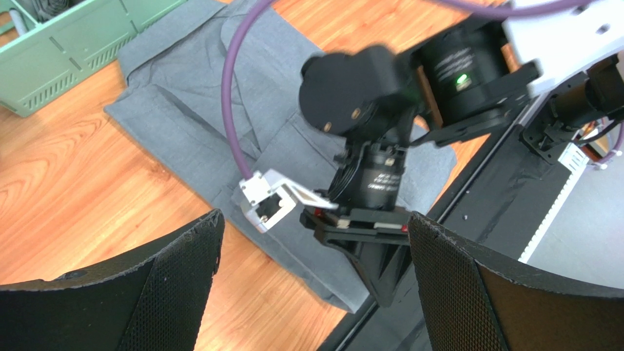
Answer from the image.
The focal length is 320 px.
camera depth of pixel (470, 161)	18.7 inches
camera depth of pixel (442, 316)	4.2 inches
camera depth of pixel (75, 19)	12.7 inches
camera depth of pixel (418, 266)	5.2 inches
camera depth of pixel (309, 330)	14.8 inches
camera depth of pixel (396, 87)	7.6 inches
